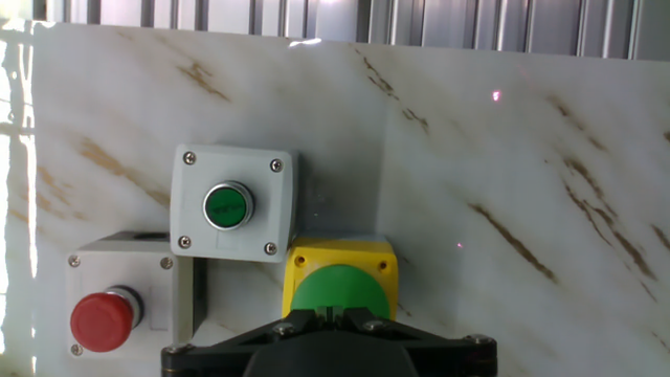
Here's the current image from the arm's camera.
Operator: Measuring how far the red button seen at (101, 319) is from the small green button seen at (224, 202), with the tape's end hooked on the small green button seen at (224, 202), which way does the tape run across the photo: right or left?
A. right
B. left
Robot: B
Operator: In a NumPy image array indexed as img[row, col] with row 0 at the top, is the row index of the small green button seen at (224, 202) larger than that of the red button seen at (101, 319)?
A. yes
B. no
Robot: B
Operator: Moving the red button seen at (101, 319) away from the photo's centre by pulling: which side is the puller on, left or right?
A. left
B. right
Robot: A
